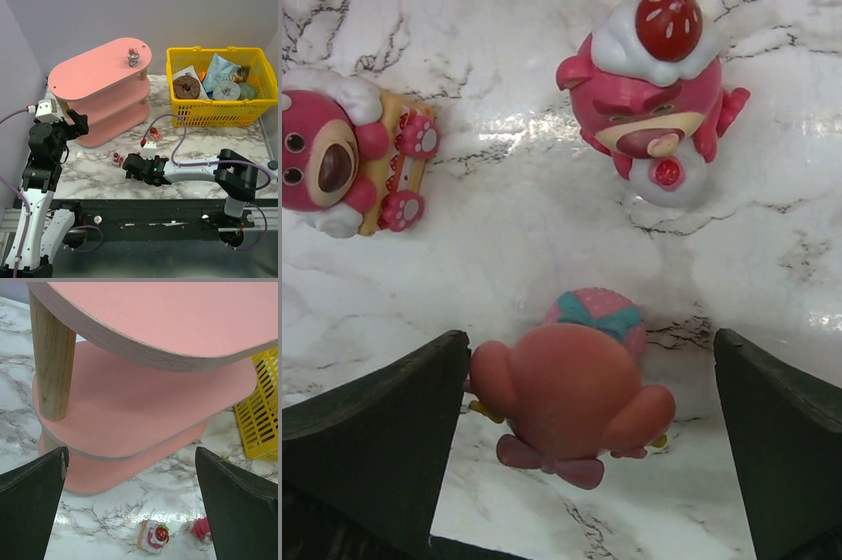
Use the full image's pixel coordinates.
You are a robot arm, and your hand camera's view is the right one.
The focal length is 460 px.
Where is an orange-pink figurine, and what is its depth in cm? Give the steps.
Position in the image: (571, 403)
Endpoints: (542, 324), (603, 469)
Span in pixels = sqrt((603 - 542)**2 + (469 - 324)**2) = 157 px
Real span ~ 4.3 cm
Distance from the camera = focal length * real span / span in pixels = 460 * 4.3 / 157 = 12.6 cm
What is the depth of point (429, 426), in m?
0.12
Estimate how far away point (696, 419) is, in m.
0.17
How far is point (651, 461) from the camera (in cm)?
17.5
